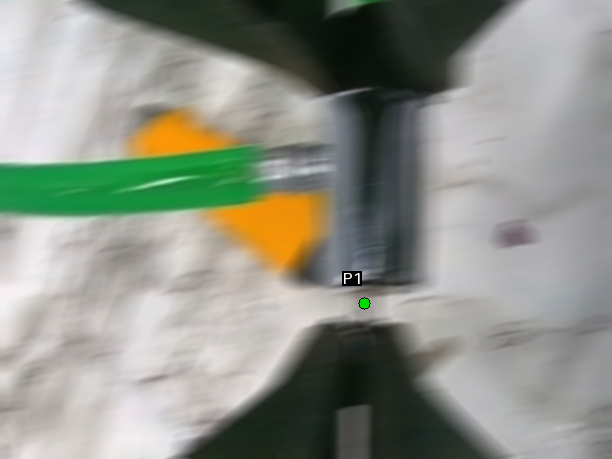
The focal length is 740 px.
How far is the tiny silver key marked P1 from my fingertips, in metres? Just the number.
0.008
